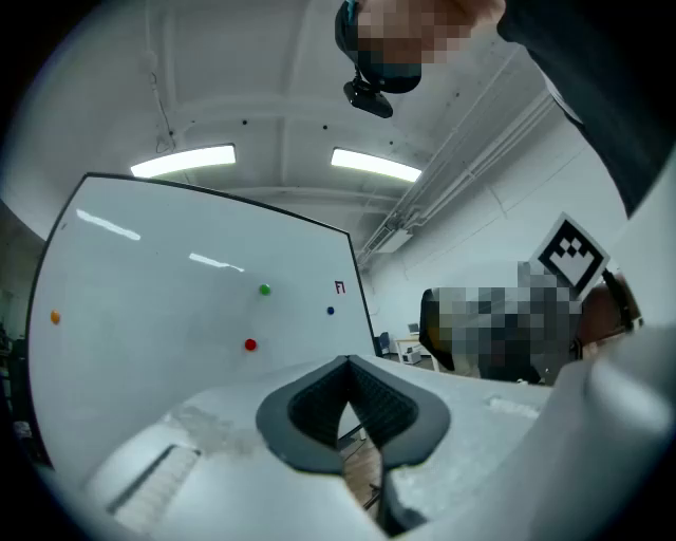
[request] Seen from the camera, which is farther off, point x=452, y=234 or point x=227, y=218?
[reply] Point x=452, y=234, I'd say.
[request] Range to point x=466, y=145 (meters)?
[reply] Somewhere near 1.73 m.
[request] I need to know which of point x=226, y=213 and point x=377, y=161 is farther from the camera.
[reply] Farther: point x=377, y=161
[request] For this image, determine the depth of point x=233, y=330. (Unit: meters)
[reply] 0.36 m.
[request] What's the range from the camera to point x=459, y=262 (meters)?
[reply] The camera is 2.60 m from point x=459, y=262.
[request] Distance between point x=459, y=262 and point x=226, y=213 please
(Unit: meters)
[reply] It's about 3.34 m.
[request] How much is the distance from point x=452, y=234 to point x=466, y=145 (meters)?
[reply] About 1.59 m apart.
